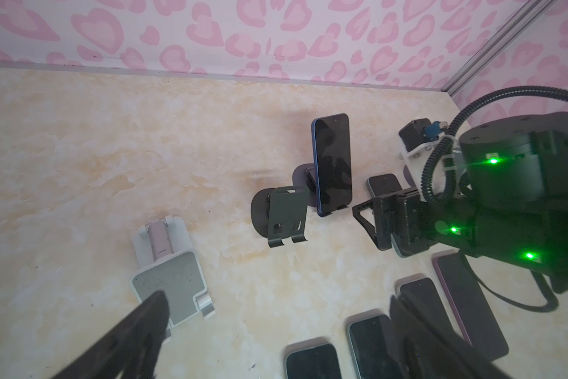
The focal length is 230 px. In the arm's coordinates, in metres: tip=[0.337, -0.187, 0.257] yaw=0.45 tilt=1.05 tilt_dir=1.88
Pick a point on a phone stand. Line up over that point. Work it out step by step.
Phone stand: pixel (277, 204)
Where the gripper would land: (229, 322)
Gap right in the picture ≈ 0.046 m
Gap up in the picture ≈ 0.127 m
Picture right, in the arm's axes = (cos(yaw), sin(yaw)) = (cos(0.45), sin(0.45)) = (0.900, 0.435)
Picture up, in the arm's axes = (-sin(yaw), cos(yaw)) = (-0.435, 0.900)
Move = gap right × picture right + gap up × picture up = 0.046 × (0.900, 0.435) + 0.127 × (-0.435, 0.900) = (-0.014, 0.134) m
Target = tip + move = (0.337, -0.187) + (-0.014, 0.134) = (0.323, -0.053) m
Distance to move = √((-0.014)² + 0.134²) = 0.135 m
Lined up to begin with (within 0.02 m)? 0.135 ≥ 0.02, so no
